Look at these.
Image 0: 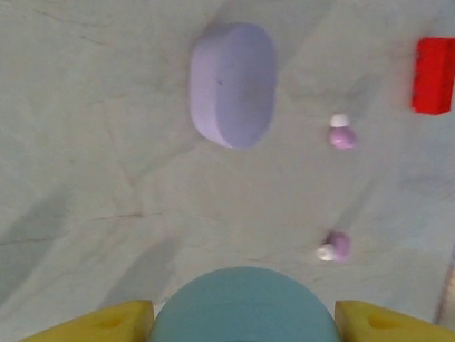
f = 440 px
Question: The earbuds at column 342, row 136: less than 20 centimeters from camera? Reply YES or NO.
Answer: NO

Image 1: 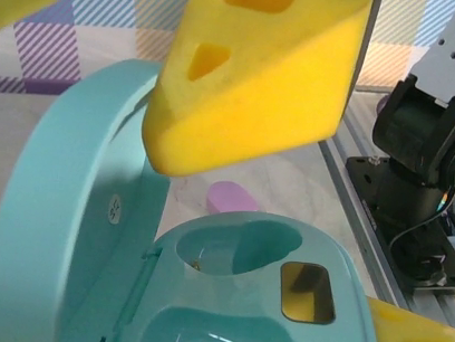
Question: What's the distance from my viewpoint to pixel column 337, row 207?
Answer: 48.1 centimeters

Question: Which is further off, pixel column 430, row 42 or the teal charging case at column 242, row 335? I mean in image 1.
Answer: pixel column 430, row 42

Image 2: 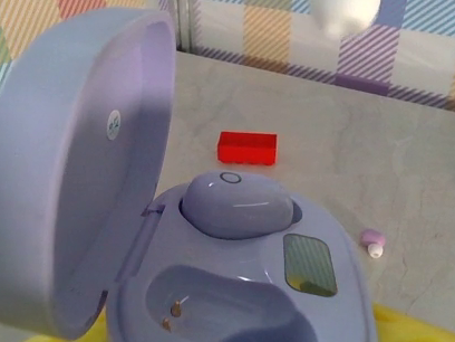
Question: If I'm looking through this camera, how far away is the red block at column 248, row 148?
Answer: 47.3 centimeters

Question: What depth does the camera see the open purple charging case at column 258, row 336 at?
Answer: 6.6 centimeters

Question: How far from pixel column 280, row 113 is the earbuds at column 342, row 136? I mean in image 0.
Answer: 5.6 centimeters

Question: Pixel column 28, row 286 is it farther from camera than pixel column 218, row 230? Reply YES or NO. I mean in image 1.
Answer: NO

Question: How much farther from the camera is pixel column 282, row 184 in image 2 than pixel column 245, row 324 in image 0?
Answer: 39.0 centimeters

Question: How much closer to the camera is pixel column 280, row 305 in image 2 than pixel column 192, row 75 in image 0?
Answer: 13.9 centimeters

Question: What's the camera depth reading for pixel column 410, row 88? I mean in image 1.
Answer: 38.1 centimeters

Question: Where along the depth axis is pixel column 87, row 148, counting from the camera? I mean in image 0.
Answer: 18.7 centimeters

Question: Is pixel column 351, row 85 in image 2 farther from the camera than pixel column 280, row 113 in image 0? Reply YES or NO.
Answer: YES

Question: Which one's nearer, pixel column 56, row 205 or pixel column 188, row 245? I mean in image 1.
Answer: pixel column 56, row 205

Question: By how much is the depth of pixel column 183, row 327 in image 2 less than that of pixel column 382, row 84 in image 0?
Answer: 27.4 centimeters

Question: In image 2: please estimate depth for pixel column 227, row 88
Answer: 64.4 centimeters

